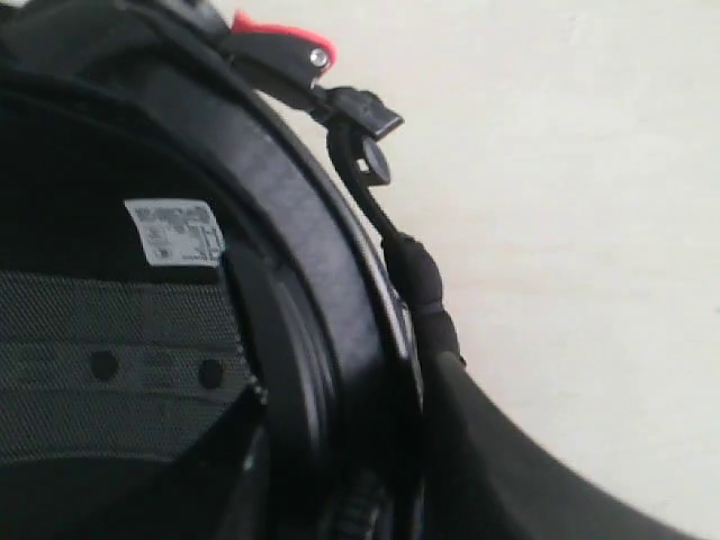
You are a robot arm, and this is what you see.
the point at (705, 488) depth estimate = 21.4 centimeters.
the point at (646, 309) depth estimate = 21.7 centimeters.
the point at (558, 363) depth estimate = 22.6 centimeters.
the point at (347, 446) depth estimate = 8.8 centimeters.
the point at (547, 273) depth estimate = 22.5 centimeters.
